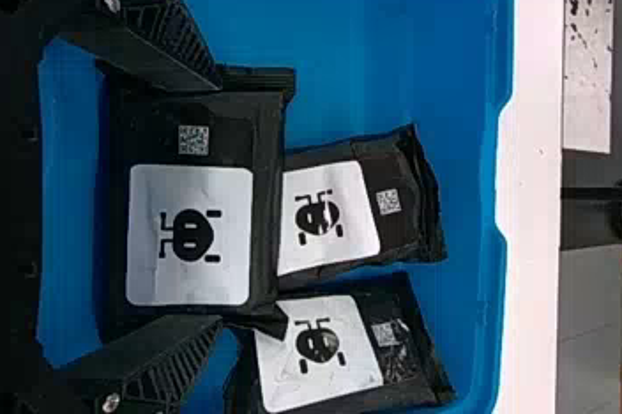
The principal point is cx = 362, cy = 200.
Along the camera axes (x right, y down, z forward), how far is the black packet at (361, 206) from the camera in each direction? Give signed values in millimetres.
[-1, 3, 225]
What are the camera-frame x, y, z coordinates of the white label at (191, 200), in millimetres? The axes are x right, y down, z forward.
[-81, 0, 183]
